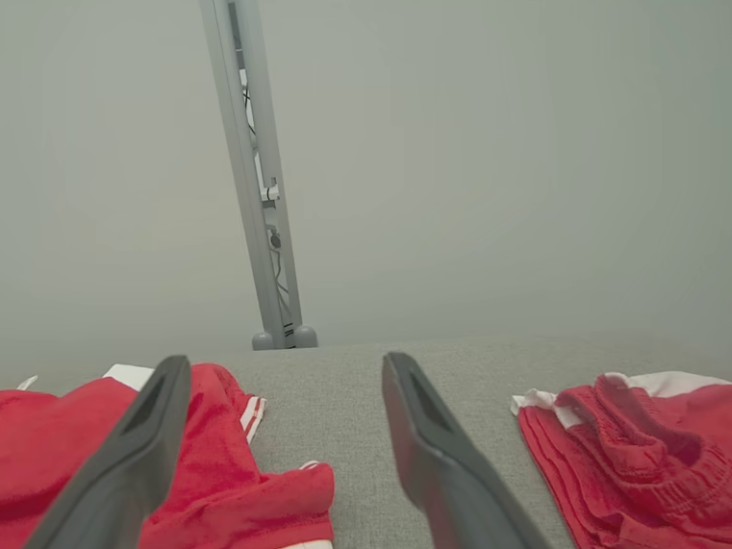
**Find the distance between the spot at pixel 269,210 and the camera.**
77.0 centimeters

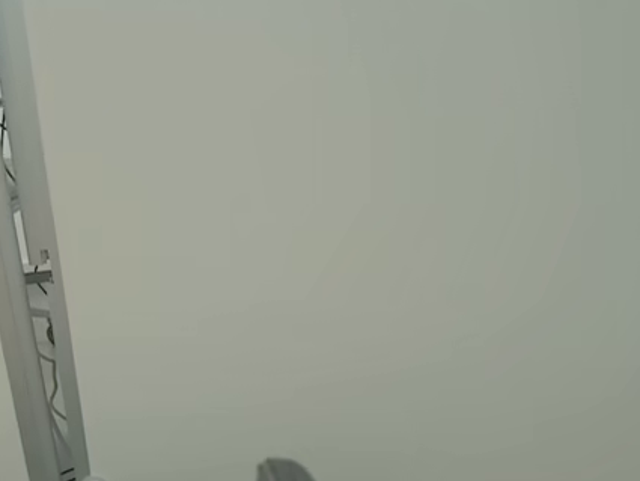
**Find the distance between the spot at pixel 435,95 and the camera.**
77.7 centimeters

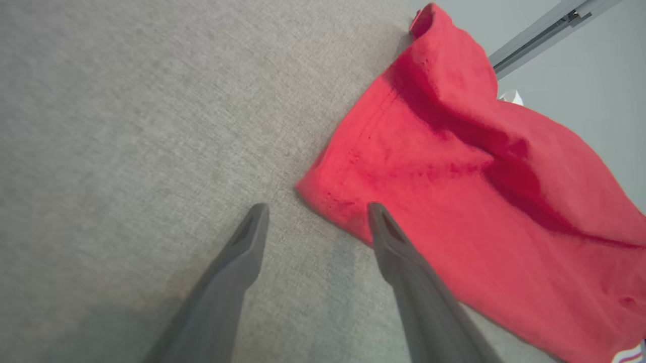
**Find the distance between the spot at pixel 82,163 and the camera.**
7.8 centimeters

